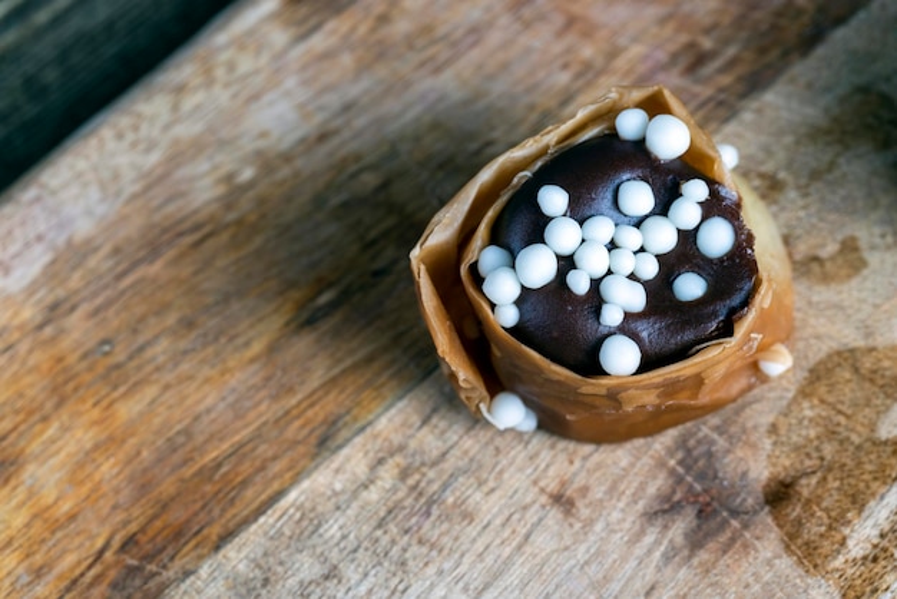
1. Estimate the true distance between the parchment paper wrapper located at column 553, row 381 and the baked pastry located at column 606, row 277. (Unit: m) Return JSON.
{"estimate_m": 0.020}
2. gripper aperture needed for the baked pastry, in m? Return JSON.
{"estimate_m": 0.061}
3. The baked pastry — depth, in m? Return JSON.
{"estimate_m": 0.251}
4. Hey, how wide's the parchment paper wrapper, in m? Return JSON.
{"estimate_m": 0.066}
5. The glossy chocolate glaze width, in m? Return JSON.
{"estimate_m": 0.042}
